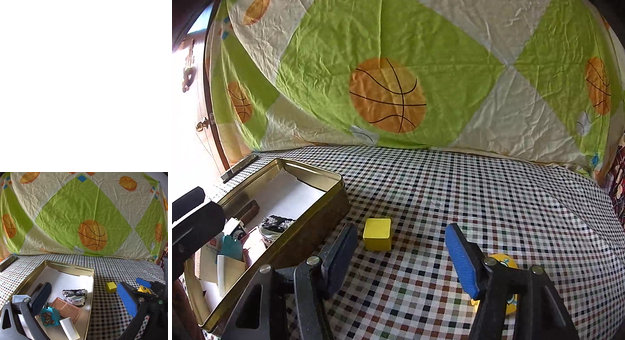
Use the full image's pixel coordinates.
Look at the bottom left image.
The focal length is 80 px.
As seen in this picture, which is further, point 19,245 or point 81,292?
point 19,245

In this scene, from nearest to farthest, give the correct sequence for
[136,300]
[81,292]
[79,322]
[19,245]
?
[136,300] → [79,322] → [81,292] → [19,245]

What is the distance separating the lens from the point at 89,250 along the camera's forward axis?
42.3 centimetres

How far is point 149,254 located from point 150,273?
0.676 ft

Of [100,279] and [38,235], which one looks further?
[38,235]

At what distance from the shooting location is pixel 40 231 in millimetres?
358

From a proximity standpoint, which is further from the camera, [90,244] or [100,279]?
[90,244]

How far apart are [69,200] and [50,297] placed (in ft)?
1.270

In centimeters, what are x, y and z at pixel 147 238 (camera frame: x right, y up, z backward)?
(44.3, 12.9, -40.7)

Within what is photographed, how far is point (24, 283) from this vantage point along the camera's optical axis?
17.2 centimetres

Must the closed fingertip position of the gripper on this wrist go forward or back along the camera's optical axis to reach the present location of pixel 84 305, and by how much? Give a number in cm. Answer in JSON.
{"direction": "forward", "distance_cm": 5.1}

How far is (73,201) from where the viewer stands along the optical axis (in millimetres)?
295

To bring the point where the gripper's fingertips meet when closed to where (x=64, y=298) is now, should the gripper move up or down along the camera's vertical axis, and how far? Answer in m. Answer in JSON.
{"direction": "down", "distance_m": 0.067}

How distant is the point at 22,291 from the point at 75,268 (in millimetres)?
197

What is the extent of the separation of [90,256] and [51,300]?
0.338 m

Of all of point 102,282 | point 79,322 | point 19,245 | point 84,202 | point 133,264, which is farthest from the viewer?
point 133,264

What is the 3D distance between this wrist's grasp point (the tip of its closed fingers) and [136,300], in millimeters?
89

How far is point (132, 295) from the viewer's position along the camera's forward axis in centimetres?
6.7

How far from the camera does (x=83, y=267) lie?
271mm

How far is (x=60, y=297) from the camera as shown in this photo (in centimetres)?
19.5

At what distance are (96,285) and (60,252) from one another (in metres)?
0.280

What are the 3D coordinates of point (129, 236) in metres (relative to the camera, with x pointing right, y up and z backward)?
(0.266, 0.118, -0.396)

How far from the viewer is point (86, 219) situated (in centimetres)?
34.0

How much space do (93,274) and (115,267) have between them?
6.85 inches

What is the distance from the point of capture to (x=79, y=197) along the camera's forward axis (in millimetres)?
289

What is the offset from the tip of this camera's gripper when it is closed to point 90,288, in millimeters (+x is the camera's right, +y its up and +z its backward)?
(20, -61, -110)

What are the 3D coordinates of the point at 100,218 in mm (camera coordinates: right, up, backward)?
(78, 182, -343)
